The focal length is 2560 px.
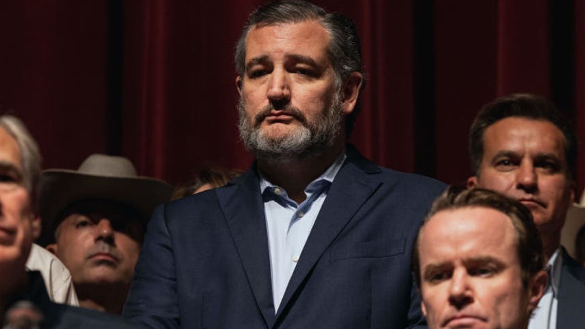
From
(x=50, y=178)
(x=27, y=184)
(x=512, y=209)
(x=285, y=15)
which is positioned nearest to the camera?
(x=27, y=184)

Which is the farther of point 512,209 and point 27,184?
point 512,209

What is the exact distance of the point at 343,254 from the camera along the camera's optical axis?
19.4 ft

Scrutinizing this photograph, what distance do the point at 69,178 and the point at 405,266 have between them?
8.27ft

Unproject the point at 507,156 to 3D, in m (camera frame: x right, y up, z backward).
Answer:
(0.61, 0.02, -7.29)

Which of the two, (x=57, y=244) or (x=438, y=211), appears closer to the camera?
(x=438, y=211)

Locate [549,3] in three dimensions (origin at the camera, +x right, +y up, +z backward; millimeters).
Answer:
(908, 570, -9057)

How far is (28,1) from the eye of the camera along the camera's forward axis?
899cm

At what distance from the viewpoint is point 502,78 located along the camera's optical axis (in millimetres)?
8874

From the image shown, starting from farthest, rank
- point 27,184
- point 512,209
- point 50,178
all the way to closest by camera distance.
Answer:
point 50,178, point 512,209, point 27,184

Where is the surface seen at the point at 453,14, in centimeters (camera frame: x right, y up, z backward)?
(57, 53, -912)

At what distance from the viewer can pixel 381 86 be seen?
889 centimetres

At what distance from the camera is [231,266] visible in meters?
6.00

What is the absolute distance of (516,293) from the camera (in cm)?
510

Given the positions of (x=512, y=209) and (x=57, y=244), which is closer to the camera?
(x=512, y=209)

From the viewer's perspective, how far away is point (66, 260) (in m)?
7.96

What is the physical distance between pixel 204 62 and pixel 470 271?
13.2 feet

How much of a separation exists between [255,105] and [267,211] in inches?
10.6

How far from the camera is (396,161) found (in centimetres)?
888

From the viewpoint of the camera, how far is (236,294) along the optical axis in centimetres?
591

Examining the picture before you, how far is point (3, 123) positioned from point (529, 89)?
4.42 metres

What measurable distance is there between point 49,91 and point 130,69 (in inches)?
14.7

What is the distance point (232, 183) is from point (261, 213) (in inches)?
12.1
